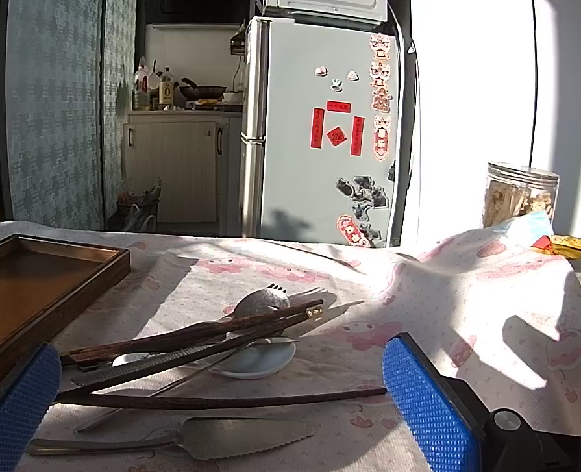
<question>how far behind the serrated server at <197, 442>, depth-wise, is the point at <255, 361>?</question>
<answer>Depth-wise, the point at <255, 361> exceeds the serrated server at <197, 442> by 3.0 inches.</answer>
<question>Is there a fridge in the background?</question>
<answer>Yes, with red decorations on it.</answer>
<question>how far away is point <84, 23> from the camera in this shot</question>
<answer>From the lens, point <84, 23> is about 52.4 inches away.</answer>
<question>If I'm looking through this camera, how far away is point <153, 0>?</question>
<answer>The photo places point <153, 0> at a depth of 88.5 inches.</answer>
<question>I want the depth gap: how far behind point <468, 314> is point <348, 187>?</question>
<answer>The camera's distance to point <348, 187> is greater than its distance to point <468, 314> by 29.2 inches.</answer>
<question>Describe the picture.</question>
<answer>Two blue gripper pads reach over a sunlit table with a pink-patterned cloth, holding a pile of utensils and dark sticks, a wooden tray and a clear jar, with a kitchen behind.</answer>
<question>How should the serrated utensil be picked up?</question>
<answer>Grip it by its handle, keeping clear of the serrated edge.</answer>
